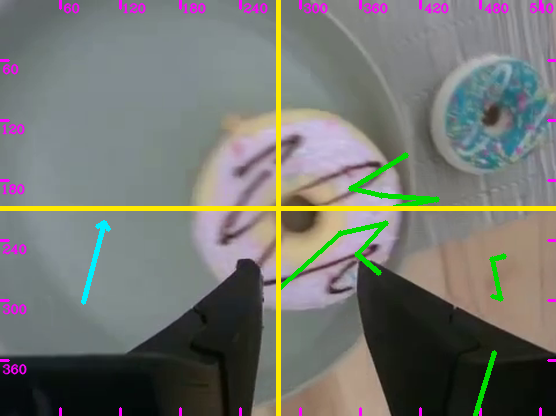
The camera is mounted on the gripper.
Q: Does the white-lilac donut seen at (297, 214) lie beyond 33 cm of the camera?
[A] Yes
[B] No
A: B
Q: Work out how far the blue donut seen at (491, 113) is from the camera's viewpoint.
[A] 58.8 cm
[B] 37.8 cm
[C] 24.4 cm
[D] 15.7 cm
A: D
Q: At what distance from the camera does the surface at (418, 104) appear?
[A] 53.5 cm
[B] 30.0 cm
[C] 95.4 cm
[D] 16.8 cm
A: D
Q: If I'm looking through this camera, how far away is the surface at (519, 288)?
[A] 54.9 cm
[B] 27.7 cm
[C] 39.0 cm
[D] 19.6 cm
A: D
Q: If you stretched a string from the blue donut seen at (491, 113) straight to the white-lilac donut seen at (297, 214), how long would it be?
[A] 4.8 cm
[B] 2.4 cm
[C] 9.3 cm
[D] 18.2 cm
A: C
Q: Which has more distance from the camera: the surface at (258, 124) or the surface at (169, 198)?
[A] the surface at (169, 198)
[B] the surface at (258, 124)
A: A
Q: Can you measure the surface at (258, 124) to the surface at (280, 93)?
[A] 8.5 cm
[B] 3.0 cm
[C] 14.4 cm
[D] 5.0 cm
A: B
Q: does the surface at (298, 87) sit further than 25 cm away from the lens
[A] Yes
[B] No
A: B
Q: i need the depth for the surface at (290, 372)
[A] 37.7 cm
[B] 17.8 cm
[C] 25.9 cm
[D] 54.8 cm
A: B
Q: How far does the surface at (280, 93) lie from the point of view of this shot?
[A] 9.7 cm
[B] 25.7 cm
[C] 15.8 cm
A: C
